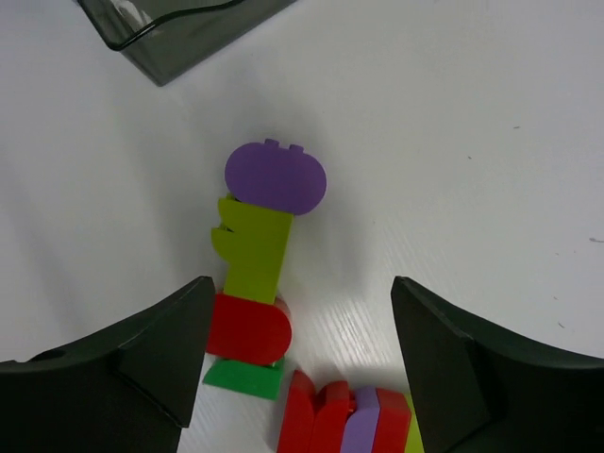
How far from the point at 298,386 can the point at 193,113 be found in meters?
0.196

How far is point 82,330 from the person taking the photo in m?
0.255

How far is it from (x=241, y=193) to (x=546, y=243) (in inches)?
8.64

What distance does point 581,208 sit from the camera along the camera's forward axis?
26.7cm

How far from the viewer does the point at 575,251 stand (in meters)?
0.267

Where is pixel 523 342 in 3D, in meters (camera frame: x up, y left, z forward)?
(-0.024, -0.047, 0.081)

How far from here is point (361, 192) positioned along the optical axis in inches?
10.30

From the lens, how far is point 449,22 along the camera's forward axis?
262mm

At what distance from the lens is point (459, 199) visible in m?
0.264

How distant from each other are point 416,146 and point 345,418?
0.613 ft

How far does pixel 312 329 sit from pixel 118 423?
0.638 feet

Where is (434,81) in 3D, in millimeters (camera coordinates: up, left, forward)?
(106, -89, 263)

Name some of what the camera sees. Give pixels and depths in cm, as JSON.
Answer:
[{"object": "red half-round", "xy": [247, 327], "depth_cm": 22.9}, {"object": "small green brick", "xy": [245, 376], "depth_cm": 22.9}, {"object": "lime-yellow brick", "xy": [255, 250], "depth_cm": 22.9}]

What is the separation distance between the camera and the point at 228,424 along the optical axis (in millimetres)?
259

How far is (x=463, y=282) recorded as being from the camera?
0.265 metres
